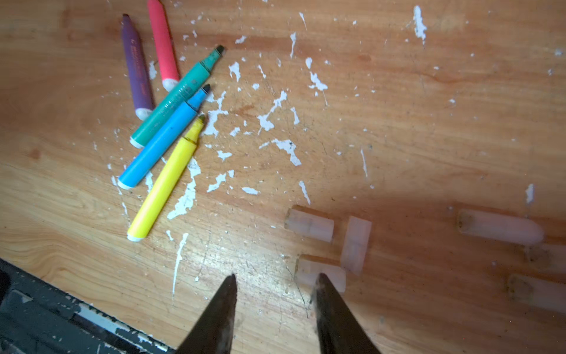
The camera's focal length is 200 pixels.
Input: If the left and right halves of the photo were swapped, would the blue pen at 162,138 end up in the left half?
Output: no
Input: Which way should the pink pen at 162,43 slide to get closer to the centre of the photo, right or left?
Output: right
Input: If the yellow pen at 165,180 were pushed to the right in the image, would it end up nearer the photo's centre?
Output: yes
